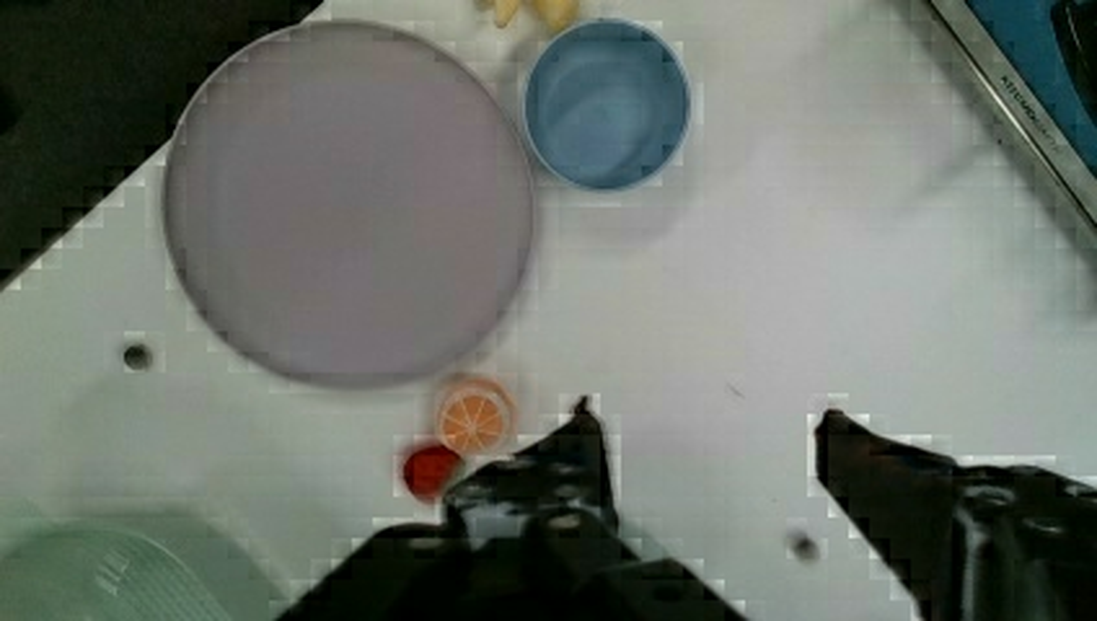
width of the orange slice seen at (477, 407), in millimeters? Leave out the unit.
47
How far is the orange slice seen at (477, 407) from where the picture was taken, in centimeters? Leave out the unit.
51.5
